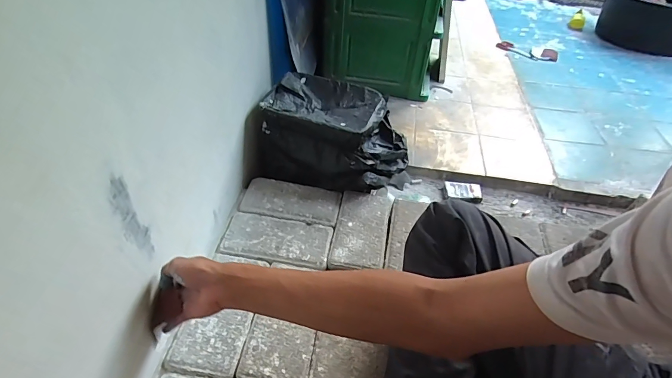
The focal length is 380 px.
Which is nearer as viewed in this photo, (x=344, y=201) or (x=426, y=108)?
(x=344, y=201)

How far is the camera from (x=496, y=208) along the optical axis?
3.370ft

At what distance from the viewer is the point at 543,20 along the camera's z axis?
2.18 meters

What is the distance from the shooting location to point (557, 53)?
1.75 m

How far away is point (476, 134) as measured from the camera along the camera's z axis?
3.963 feet

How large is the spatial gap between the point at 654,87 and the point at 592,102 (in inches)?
15.36

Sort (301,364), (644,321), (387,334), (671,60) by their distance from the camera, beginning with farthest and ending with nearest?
(671,60)
(301,364)
(387,334)
(644,321)

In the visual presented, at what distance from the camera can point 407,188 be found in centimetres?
105.3

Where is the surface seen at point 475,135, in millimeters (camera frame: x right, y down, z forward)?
(445, -171, 1203)

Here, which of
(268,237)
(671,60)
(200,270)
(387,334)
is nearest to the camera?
(387,334)

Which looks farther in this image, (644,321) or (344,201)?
(344,201)

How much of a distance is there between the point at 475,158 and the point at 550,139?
0.30m

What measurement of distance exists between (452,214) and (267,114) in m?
0.45

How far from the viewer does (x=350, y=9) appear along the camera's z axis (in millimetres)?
1262

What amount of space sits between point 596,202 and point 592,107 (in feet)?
1.80

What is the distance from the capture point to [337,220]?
2.621 feet

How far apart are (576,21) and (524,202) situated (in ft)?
5.40

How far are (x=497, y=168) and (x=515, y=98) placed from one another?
0.47 metres

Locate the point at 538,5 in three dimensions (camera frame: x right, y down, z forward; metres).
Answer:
(1.251, -1.133, 2.318)

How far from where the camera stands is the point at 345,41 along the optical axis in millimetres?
1301

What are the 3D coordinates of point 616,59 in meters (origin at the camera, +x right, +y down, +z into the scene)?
(1.295, -0.596, 1.736)

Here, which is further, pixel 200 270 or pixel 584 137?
pixel 584 137

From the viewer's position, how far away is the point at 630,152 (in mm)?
1215
